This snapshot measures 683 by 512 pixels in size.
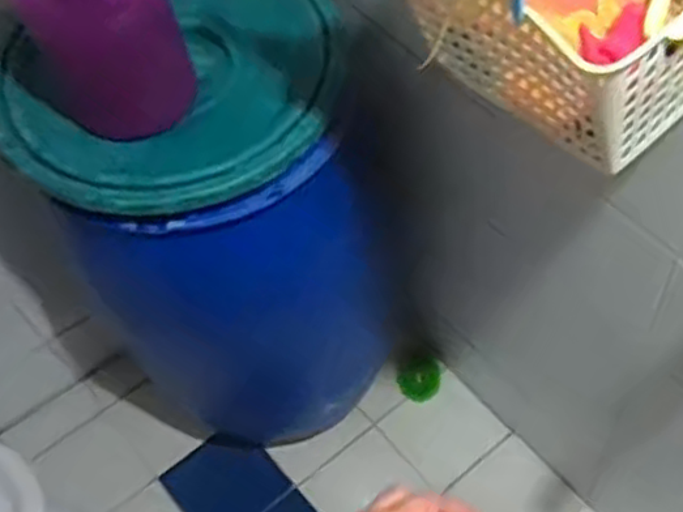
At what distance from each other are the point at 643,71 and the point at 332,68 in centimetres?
57.2

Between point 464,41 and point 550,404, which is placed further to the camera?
point 550,404

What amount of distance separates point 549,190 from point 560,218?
0.147ft

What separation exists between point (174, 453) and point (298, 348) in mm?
324

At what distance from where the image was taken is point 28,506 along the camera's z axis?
140.8 centimetres

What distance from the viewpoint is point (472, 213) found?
1.325 m

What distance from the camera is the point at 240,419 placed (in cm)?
163.6

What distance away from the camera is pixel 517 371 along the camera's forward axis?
1.416m

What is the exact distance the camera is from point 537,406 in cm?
139.6

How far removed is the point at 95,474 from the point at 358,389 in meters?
0.542

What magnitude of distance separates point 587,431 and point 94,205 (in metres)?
0.806

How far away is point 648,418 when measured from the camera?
1065 millimetres

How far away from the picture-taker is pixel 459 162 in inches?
49.35

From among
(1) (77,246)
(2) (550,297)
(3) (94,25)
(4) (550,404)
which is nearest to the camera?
(3) (94,25)

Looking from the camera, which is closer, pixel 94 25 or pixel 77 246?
pixel 94 25

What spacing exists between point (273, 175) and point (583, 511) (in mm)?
848

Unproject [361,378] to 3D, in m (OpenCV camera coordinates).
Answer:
(0.041, 0.245, 1.599)

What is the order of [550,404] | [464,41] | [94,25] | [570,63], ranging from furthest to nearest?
[550,404] > [94,25] > [464,41] > [570,63]

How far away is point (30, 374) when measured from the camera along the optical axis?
1.634 meters

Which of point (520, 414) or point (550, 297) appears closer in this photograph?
point (550, 297)

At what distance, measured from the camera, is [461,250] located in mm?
1393

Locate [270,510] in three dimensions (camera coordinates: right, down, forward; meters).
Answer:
(-0.136, 0.494, 1.541)

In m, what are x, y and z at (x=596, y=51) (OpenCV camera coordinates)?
(0.185, -0.145, 0.598)
